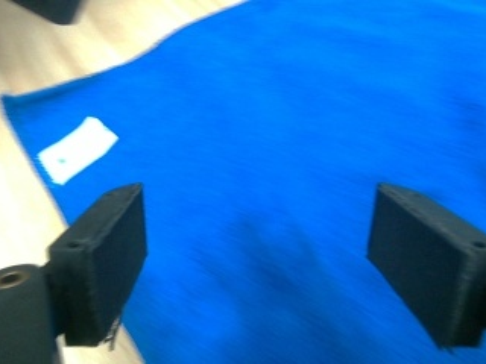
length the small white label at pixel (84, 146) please 37 millimetres
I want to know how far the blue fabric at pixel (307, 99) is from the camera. 182 millimetres
